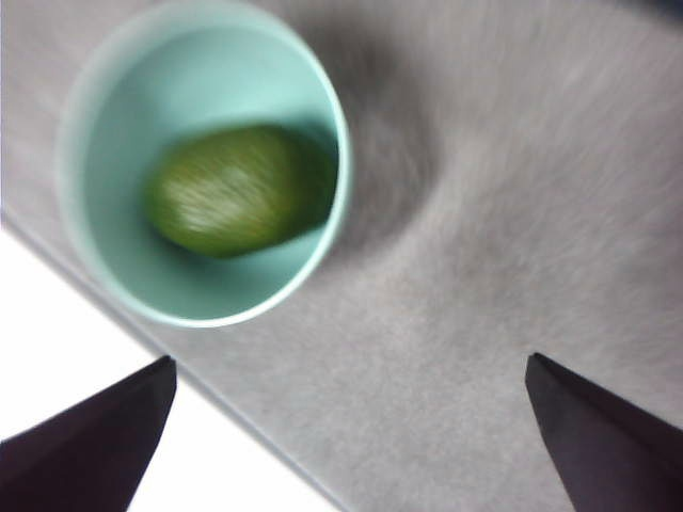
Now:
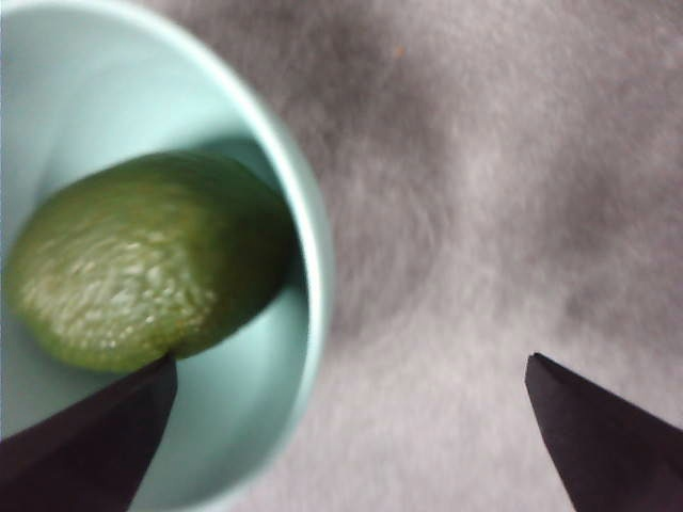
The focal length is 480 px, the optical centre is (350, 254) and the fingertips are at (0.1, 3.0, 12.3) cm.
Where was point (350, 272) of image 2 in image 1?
[361, 203]
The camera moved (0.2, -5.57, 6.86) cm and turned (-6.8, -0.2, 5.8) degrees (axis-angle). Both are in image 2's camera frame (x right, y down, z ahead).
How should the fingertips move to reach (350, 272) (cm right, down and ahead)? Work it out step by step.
Same point in image 1: (361, 203)
Lens distortion: small
Corrected for the turn = (361, 203) rotated by (6.8, 0.2, -5.8) degrees = (355, 144)
Shift in y = 144 - 272 = -128 px
Pixels from centre = 144 - 254 = -110 px
Depth = (focal length · move down - pixels from centre · move ahead) / shift = (480 · (-5.57) - (-110) · 6.86) / (-128) = (-2673.6 - (-754.6)) / (-128) = -1919 / (-128) = 15.0 cm
Right of the camera = (x - centre x) · depth / focal length = (350 - 350) · 15.0 / 480 = 0.0 cm
Down from the camera = (y - centre y) · depth / focal length = (272 - 254) · 15.0 / 480 = 0.6 cm
Offset = (right, down, depth) - fingertips = (0.0, 0.6, 15.0) - (0.1, 3.0, 12.3) = (-0.1, -2.4, 2.7) cm
If I closed now, would that point be between the fingertips? no
